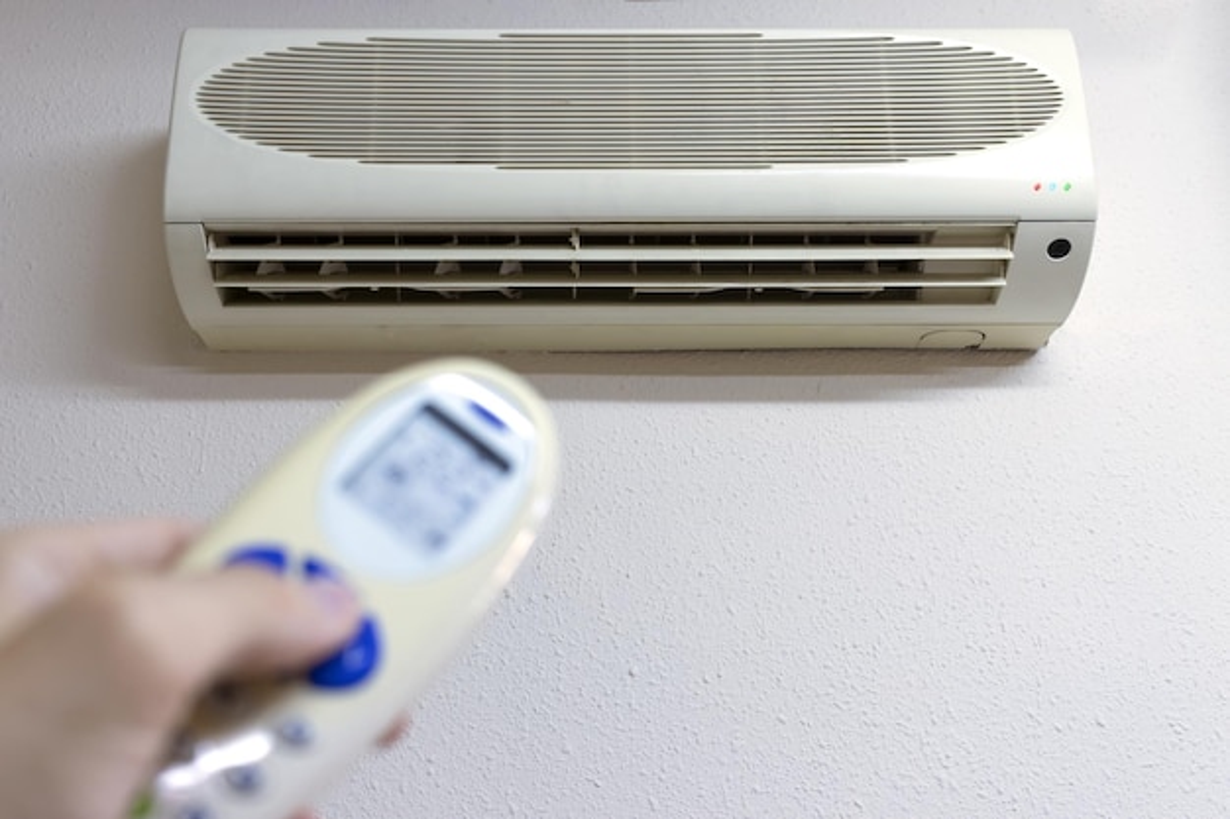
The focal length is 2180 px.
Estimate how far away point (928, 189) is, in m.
1.837
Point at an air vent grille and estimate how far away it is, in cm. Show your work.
Position in the image: (627, 99)
Endpoints: (197, 99), (1058, 99)
Apparent size = 1058 - 197 = 861 px
True size ~ 74.5 cm
Distance = focal length * true size / apparent size = 2180 * 74.5 / 861 = 188.6 cm
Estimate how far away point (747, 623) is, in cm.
177.6
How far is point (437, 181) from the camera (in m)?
1.838
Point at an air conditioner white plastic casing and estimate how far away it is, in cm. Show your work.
Position in the image: (621, 203)
Endpoints: (166, 195), (1093, 211)
Apparent size = sqrt((1093 - 166)**2 + (211 - 195)**2) = 927 px
True size ~ 78.4 cm
Distance = focal length * true size / apparent size = 2180 * 78.4 / 927 = 184.4 cm
